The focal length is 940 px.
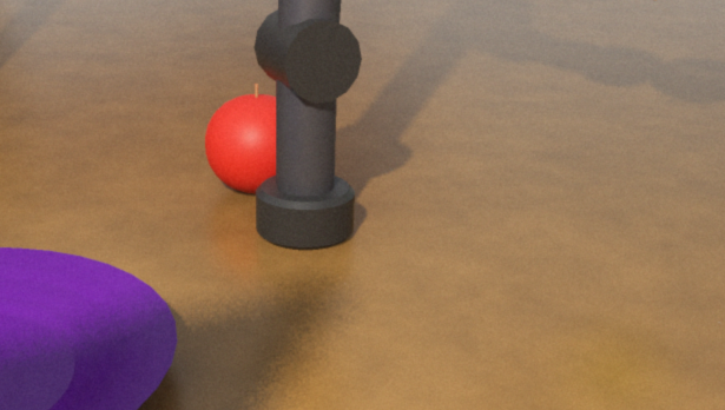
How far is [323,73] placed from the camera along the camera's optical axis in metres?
0.592

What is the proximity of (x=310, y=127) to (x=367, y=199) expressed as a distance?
127 millimetres

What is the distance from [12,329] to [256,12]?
1023mm

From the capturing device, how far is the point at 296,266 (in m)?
0.606

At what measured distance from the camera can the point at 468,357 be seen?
0.507 m

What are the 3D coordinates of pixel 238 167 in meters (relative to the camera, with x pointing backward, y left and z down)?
(-0.691, 0.092, -0.027)

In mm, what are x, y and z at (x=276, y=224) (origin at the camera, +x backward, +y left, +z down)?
(-625, 58, 13)

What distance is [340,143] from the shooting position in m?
0.854

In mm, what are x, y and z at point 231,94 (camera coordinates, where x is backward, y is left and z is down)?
(-1000, 140, -118)

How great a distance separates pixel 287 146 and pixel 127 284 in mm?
148

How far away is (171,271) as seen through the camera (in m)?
0.593

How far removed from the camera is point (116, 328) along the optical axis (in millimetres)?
498

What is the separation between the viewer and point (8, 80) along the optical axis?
40.59 inches

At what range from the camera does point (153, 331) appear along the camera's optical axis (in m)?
0.484

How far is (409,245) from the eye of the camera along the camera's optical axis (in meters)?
0.644
